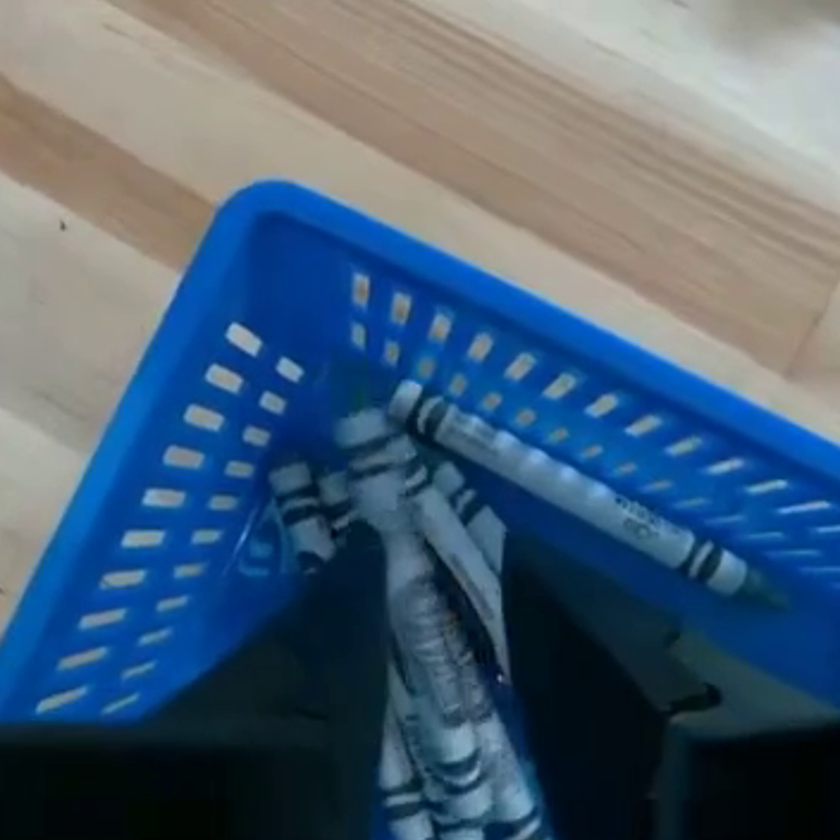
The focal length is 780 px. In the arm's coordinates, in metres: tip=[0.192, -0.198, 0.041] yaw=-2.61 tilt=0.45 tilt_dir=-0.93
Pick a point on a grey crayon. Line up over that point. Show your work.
Grey crayon: pixel (425, 593)
Spot straight below the gripper: (448, 541)
Error right in the picture ≈ -0.005 m
Error up in the picture ≈ -0.010 m
Picture right, in the arm's axes = (cos(yaw), sin(yaw)) = (cos(-2.61), sin(-2.61)) = (-0.862, -0.507)
Picture up, in the arm's axes = (-sin(yaw), cos(yaw)) = (0.507, -0.862)
Move = error right * picture right + error up * picture up = -0.005 * (-0.862, -0.507) + (-0.010) * (0.507, -0.862) = (-0.001, 0.011) m
New position = tip + move = (0.192, -0.198) + (-0.001, 0.011) = (0.191, -0.187) m
Length of the move = sqrt((-0.001)^2 + 0.011^2) = 0.011 m
Already lined up (within 0.02 m)? 0.011 < 0.02, so yes
